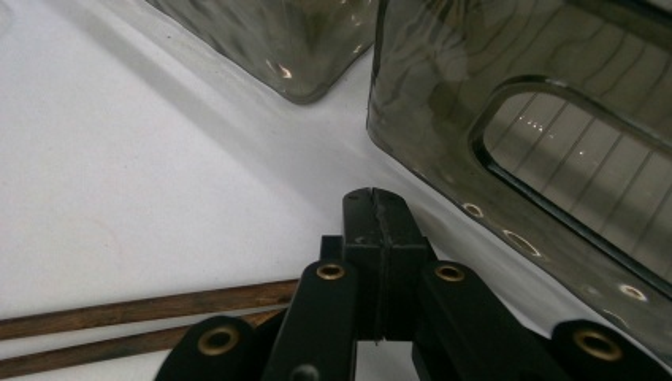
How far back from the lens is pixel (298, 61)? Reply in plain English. Looks like 11.0 centimetres.
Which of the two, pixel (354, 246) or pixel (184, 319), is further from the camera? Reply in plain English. My answer is pixel (184, 319).
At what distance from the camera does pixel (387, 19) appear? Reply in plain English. It's 7.3 centimetres away.
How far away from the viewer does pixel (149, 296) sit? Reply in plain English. Around 10.8 centimetres.
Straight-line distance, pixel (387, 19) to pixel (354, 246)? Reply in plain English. It's about 4.9 centimetres.
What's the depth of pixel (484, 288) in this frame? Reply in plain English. Depth: 6.4 centimetres.
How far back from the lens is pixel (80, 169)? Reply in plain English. Around 12.5 centimetres.
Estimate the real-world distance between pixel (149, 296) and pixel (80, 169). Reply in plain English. It comes to 5.6 centimetres.
